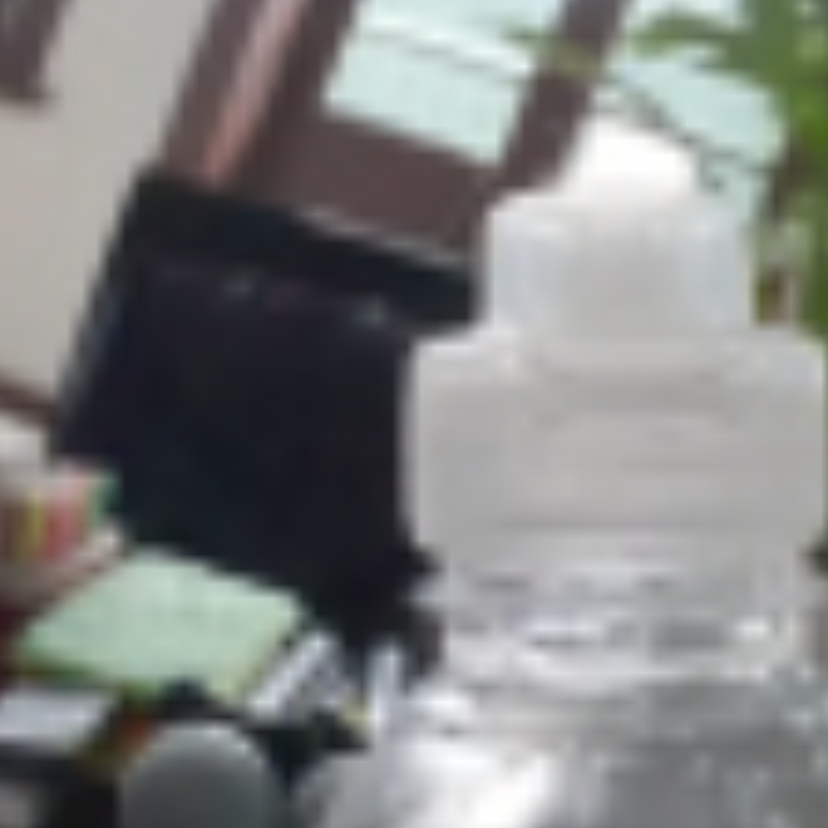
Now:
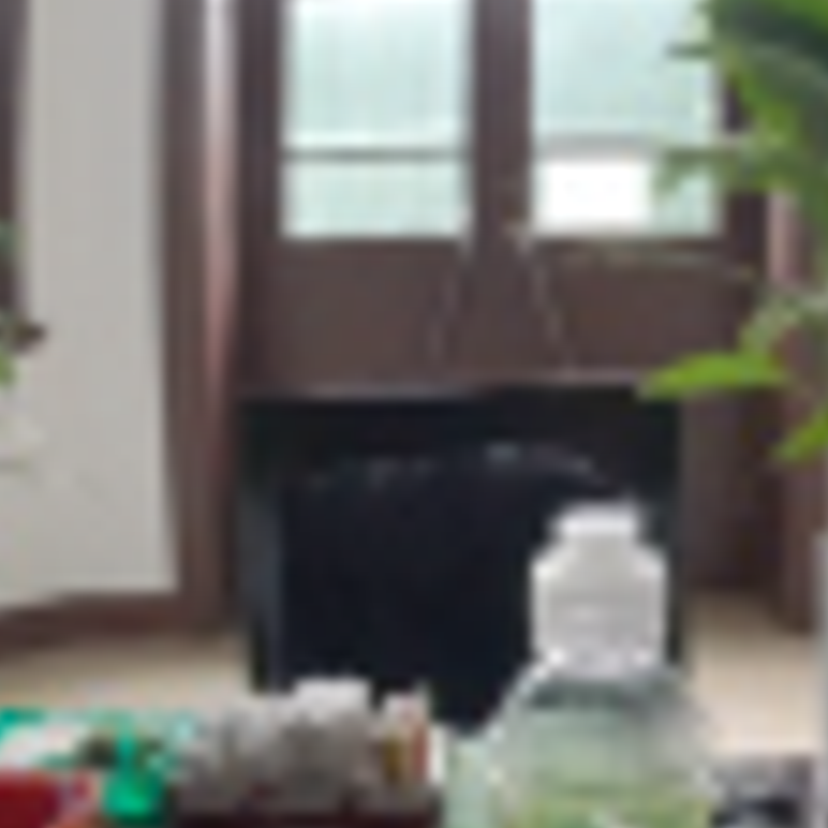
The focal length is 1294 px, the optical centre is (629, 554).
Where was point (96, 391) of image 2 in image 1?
[77, 178]
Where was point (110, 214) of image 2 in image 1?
[161, 12]
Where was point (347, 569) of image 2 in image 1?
[167, 368]
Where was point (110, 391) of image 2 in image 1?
[91, 184]
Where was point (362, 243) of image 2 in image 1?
[394, 137]
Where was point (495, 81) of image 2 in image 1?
[583, 26]
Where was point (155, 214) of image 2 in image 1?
[203, 28]
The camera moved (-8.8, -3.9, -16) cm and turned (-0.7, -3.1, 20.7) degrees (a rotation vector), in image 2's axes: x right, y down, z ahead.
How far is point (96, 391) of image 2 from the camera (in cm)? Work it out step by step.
In image 1: (77, 178)
Lens distortion: too large to triangulate
Depth ≈ 344.6 cm
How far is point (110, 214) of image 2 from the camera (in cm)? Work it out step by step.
In image 1: (161, 12)
Lens distortion: too large to triangulate
Depth ≈ 334.8 cm
